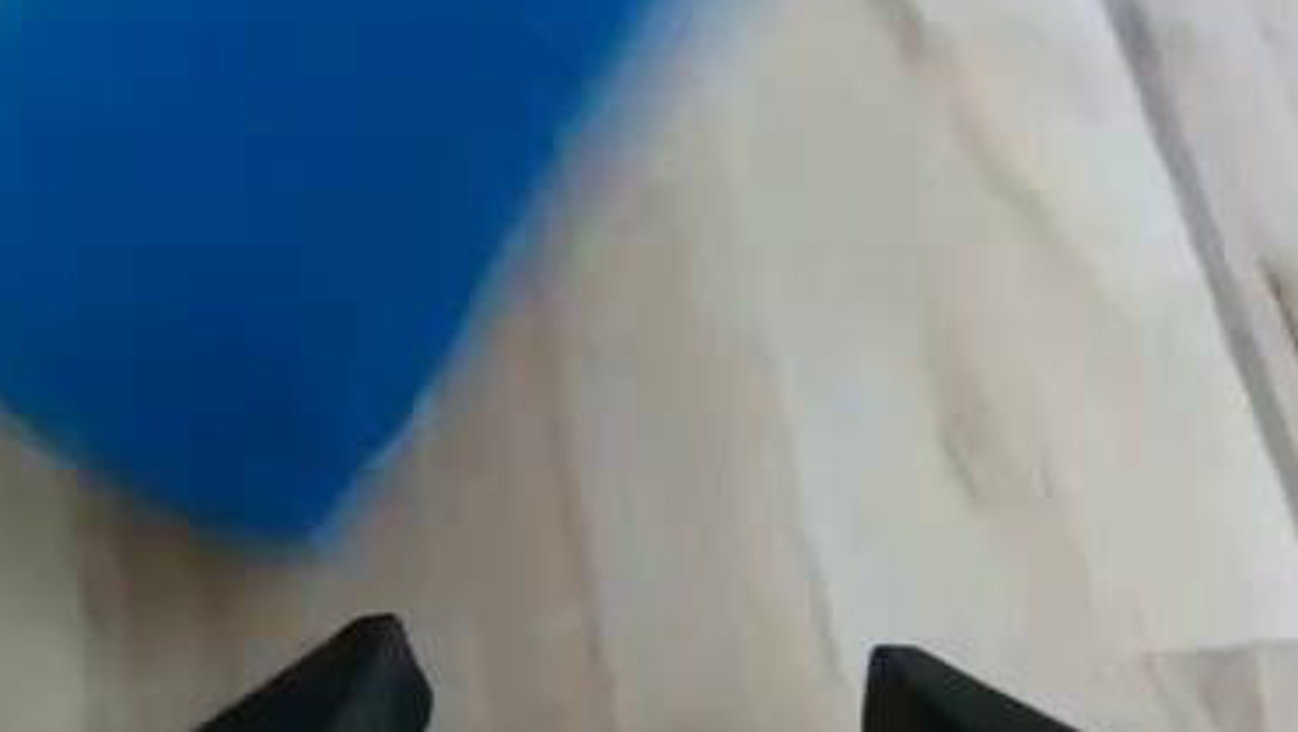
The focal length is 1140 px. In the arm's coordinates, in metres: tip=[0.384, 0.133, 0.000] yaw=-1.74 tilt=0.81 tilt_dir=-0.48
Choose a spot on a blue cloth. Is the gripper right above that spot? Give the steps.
Blue cloth: pixel (201, 166)
Spot straight below the gripper: (604, 702)
Gap right in the picture ≈ -0.045 m
Gap up in the picture ≈ 0.027 m
Picture right, in the arm's axes = (cos(yaw), sin(yaw)) = (cos(-1.74), sin(-1.74)) = (-0.168, -0.986)
Picture up, in the arm's axes = (-sin(yaw), cos(yaw)) = (0.986, -0.168)
Move = gap right × picture right + gap up × picture up = -0.045 × (-0.168, -0.986) + 0.027 × (0.986, -0.168) = (0.034, 0.040) m
New position = tip + move = (0.384, 0.133) + (0.034, 0.040) = (0.418, 0.173) m
Distance to move = √(0.034² + 0.040²) = 0.052 m
Lined up (within 0.02 m)? 0.052 ≥ 0.02, so no
